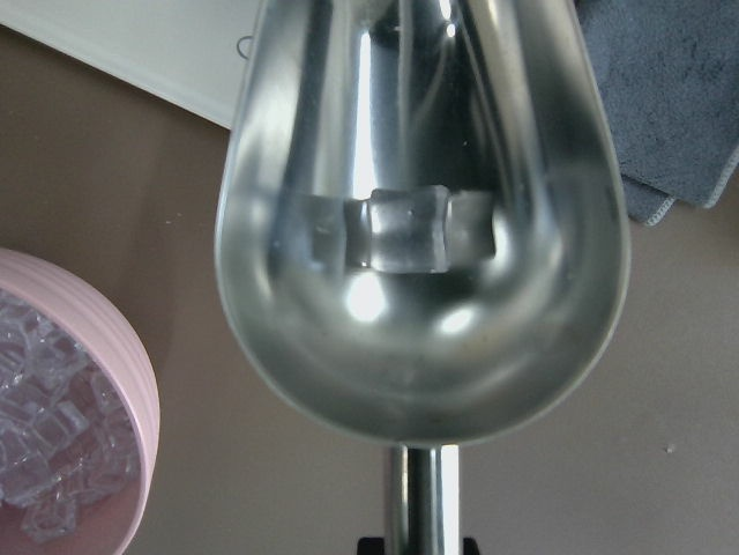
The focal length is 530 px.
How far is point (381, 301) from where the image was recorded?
0.447 feet

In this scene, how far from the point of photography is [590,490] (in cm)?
37.9

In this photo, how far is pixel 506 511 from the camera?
0.383 metres

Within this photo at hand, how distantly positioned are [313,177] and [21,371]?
0.795 ft

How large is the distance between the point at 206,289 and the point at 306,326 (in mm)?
211

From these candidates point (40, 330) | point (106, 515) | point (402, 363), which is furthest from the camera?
point (106, 515)

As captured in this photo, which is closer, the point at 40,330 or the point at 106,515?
the point at 40,330

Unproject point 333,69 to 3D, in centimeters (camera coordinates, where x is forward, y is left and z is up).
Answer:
(14.2, 1.0, 5.5)

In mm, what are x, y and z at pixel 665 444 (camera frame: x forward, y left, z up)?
(367, -203, -116)

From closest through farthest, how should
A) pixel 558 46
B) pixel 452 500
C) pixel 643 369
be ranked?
1. pixel 452 500
2. pixel 558 46
3. pixel 643 369

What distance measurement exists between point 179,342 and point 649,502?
0.346 m

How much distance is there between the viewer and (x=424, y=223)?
137 millimetres

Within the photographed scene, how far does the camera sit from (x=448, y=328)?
0.443ft

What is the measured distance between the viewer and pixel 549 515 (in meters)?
0.385

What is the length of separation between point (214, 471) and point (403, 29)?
321 millimetres

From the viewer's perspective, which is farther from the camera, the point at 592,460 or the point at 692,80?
the point at 592,460

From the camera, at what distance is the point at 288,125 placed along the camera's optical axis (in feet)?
0.452

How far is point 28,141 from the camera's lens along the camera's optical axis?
0.967 feet

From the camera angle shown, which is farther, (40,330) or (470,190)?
(40,330)

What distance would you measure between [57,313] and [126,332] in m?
0.047

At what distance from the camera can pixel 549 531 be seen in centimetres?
38.9

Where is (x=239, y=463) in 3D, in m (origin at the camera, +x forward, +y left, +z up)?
(0.364, 0.090, -0.128)

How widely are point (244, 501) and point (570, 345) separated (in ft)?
1.025
